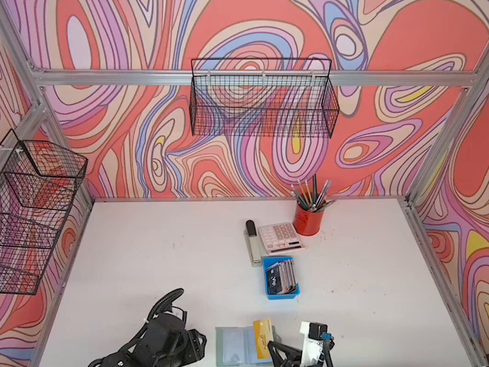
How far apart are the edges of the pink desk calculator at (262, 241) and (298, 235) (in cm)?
12.0
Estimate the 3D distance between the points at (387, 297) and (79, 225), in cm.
105.4
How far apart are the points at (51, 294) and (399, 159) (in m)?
1.215
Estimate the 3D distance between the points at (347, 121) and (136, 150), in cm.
69.0
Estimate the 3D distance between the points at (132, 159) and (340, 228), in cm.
74.6
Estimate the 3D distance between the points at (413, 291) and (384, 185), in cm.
43.9
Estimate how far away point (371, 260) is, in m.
1.067
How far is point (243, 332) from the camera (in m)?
0.909
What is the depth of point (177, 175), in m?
1.208
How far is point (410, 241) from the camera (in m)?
1.134
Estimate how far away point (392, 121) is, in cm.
106.4
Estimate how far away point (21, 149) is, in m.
0.839
